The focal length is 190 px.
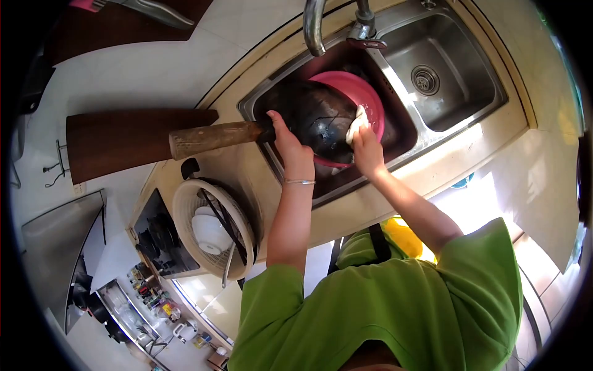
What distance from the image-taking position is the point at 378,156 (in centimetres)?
34.2

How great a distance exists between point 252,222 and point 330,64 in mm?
541

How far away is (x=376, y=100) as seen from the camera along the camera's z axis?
0.482 m

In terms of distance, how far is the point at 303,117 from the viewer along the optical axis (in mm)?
366

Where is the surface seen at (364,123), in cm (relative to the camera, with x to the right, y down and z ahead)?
(13.9, -12.3, 39.2)

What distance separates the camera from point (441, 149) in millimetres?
354

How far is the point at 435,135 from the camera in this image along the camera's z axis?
14.81 inches

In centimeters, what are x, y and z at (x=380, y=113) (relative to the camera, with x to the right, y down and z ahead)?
(22.8, -18.8, 49.1)

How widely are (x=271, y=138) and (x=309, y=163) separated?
0.270ft

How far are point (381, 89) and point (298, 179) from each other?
14.77 inches

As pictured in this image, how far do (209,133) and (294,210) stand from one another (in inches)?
7.51

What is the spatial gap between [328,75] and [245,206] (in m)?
0.457

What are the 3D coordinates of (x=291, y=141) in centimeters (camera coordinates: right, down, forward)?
(-1.8, -6.7, 32.9)

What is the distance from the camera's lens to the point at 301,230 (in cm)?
33.6

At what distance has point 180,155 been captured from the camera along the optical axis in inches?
8.30

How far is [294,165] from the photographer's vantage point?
0.330 metres

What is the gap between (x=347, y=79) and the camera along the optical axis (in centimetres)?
49.3
